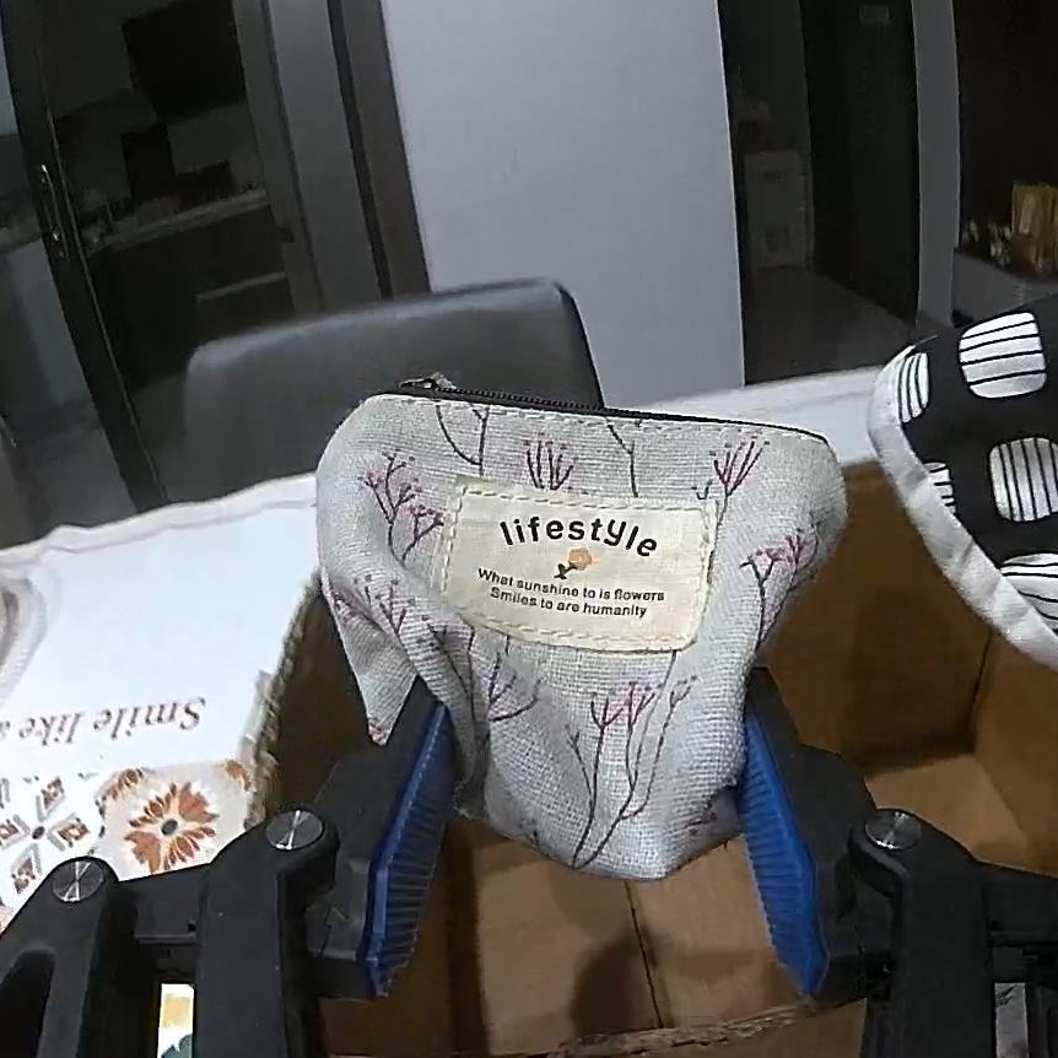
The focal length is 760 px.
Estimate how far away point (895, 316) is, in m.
2.797
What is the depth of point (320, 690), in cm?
18.0
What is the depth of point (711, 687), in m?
0.109
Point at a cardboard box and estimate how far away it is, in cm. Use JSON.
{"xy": [658, 1056], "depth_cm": 8.5}
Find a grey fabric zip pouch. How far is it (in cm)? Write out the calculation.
Pixel: (583, 579)
Opposite edges: (329, 606), (752, 659)
Size in pixels = √((752 - 329)² + (659 - 606)²) = 426 px
Real size ≈ 6.9 cm
Distance from the camera = focal length · real size / size in pixels = 760 · 6.9 / 426 = 12.3 cm
